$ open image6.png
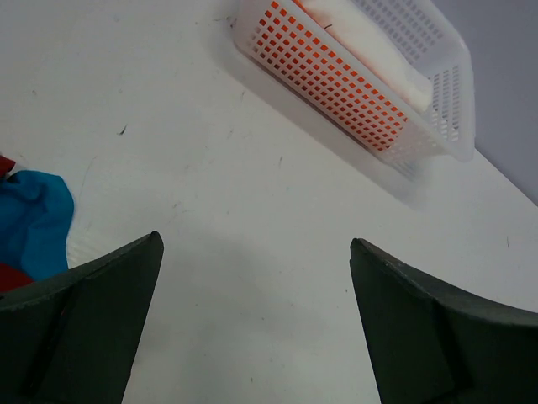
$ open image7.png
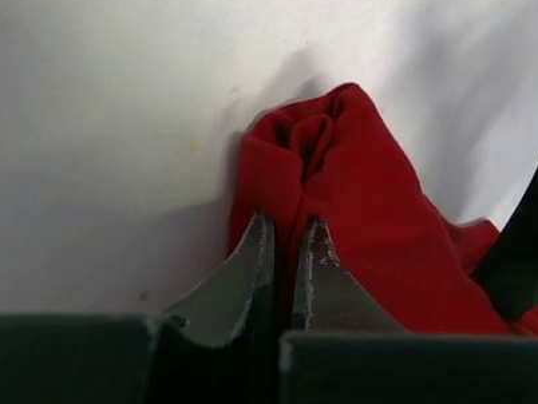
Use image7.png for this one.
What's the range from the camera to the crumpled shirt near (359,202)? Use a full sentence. The range from the camera to the crumpled shirt near (359,202) is 15.6 cm.
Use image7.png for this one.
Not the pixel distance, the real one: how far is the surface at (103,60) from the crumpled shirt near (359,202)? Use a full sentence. The real-world distance between the surface at (103,60) and the crumpled shirt near (359,202) is approximately 8.0 cm.
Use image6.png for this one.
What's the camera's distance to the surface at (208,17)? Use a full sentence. The camera's distance to the surface at (208,17) comes out to 38.5 cm.
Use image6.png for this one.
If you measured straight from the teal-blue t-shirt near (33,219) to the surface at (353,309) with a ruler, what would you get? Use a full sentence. Going straight from the teal-blue t-shirt near (33,219) to the surface at (353,309) covers 30.8 cm.
